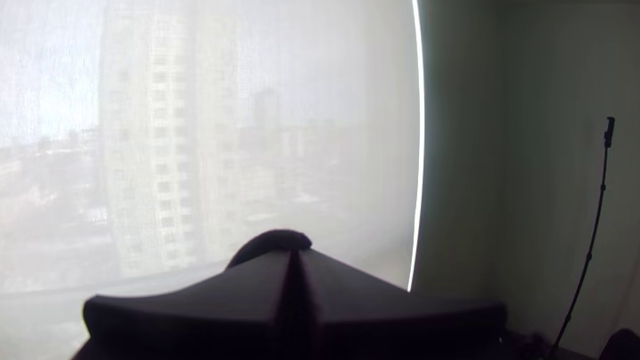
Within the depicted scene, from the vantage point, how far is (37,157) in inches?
14.49

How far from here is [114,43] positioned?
16.97 inches

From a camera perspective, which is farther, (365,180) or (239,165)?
(365,180)

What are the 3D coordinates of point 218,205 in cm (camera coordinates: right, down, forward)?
(-20.7, 5.3, 60.5)

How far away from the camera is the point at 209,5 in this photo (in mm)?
529

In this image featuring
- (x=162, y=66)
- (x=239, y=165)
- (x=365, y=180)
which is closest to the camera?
(x=162, y=66)

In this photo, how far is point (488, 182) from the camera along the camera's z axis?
1.273m

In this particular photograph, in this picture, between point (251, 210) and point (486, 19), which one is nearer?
point (251, 210)

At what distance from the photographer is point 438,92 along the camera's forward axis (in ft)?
3.289

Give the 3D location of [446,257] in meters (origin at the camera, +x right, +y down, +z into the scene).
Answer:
(0.516, 0.312, 1.137)

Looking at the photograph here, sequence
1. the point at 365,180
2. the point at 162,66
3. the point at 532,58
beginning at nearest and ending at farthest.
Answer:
the point at 162,66 → the point at 365,180 → the point at 532,58

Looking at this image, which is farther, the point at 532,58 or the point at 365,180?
the point at 532,58

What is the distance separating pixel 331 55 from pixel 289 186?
1.127 ft

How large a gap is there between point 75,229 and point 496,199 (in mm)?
1625

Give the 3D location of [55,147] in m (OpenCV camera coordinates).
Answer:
(-0.466, -0.056, 0.390)

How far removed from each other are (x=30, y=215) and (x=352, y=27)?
0.873 meters

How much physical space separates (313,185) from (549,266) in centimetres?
135.3

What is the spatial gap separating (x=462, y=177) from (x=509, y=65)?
0.690 metres

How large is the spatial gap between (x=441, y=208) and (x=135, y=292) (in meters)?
0.999

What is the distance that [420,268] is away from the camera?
105.3cm

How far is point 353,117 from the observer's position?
787 mm

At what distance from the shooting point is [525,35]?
1157 mm

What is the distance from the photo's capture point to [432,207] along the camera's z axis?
1.034m
